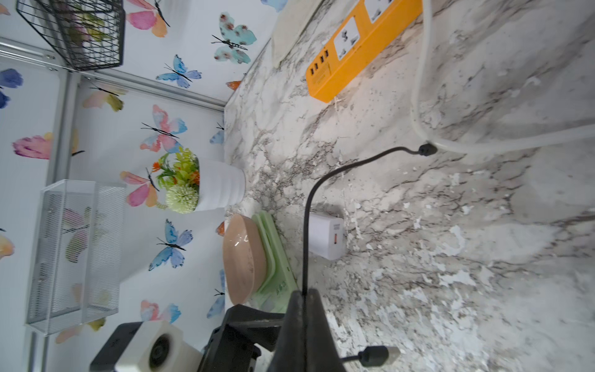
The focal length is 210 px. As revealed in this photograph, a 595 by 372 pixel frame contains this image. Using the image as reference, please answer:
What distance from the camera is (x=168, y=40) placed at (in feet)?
1.69

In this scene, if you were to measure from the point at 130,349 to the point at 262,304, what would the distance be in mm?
308

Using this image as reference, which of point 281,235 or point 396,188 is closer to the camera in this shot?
point 396,188

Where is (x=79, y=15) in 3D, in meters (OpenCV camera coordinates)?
(-0.442, -0.316, 0.418)

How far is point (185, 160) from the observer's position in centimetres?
45.6

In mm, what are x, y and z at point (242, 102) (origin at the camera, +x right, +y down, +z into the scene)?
(-162, -221, 601)

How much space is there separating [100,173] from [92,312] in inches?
13.23

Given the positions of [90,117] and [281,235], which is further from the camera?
[90,117]

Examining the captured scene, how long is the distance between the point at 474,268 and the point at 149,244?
0.74 metres

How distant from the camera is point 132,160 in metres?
0.62

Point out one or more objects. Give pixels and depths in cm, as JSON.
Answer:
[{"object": "white charger block", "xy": [326, 237], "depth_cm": 26.7}]

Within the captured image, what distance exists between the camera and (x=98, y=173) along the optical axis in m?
0.57

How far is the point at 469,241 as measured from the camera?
0.17 m

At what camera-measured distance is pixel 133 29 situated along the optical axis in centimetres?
48.0

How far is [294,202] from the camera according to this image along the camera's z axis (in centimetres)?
37.4

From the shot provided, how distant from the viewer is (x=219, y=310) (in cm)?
69.4

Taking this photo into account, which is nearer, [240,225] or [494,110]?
[494,110]

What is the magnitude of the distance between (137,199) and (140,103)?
0.28m
